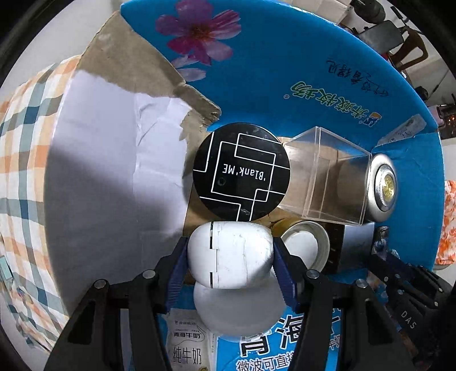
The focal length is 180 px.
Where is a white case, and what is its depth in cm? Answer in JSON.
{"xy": [230, 254], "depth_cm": 9.7}
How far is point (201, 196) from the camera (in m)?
0.124
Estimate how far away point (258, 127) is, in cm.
12.3
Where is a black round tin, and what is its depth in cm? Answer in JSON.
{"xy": [242, 172], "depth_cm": 12.5}
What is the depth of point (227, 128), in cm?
11.9
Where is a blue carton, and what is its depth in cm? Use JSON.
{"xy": [285, 71], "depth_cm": 9.3}
